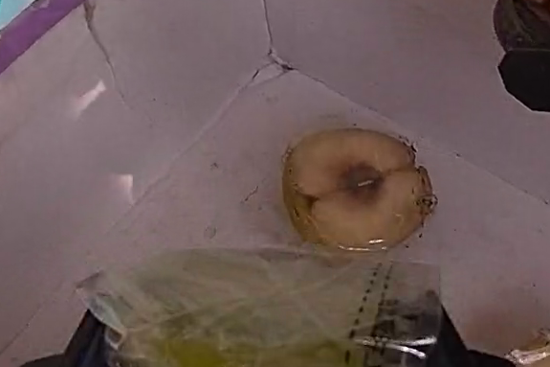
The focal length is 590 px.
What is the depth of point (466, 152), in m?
0.276
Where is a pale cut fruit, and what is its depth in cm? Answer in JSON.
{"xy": [353, 189], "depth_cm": 23.9}
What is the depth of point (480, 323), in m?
0.234
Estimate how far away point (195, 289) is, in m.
0.111
